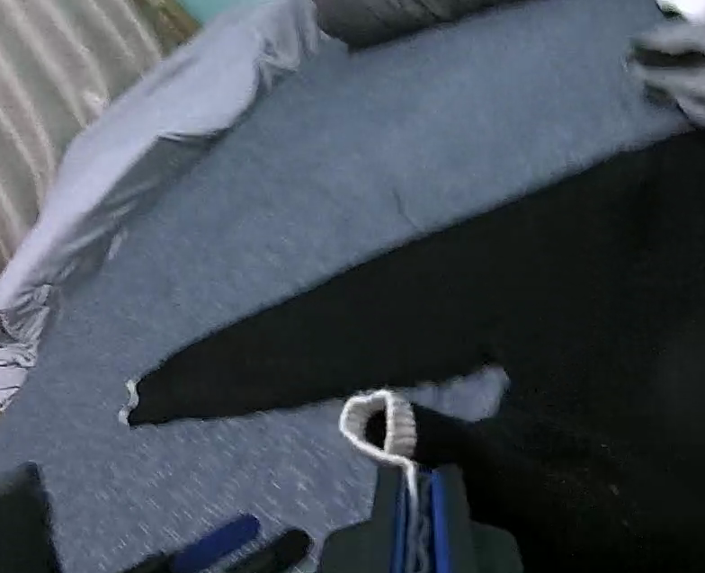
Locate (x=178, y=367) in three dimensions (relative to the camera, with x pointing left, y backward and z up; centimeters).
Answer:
(16.8, -50.8, -7.4)

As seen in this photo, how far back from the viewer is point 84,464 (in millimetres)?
517

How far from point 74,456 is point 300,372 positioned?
1.107ft

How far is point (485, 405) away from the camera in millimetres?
308

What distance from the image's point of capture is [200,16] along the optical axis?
70.40 inches

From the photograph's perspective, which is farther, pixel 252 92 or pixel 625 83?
pixel 252 92

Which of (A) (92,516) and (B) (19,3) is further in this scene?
(B) (19,3)

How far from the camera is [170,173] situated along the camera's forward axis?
102.1 cm

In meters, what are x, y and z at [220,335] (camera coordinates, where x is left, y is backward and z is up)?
(0.123, -0.501, -0.043)

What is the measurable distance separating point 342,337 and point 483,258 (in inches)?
4.52

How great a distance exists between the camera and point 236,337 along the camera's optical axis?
483 millimetres

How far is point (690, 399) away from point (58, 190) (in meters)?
1.270

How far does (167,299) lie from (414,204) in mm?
342

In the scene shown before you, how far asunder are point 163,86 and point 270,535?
1306mm

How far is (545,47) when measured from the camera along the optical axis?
59.4cm

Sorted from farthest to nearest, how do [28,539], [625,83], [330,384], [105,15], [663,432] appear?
[105,15]
[625,83]
[330,384]
[663,432]
[28,539]

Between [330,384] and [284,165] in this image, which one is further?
[284,165]

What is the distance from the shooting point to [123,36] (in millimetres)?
1621

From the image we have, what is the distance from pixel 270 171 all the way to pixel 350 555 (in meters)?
0.729

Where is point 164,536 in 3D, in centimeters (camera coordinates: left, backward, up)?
(15.1, -37.8, -18.8)

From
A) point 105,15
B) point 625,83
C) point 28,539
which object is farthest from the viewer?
point 105,15

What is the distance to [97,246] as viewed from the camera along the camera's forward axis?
94.2 centimetres

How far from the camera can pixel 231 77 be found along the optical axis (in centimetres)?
114.7
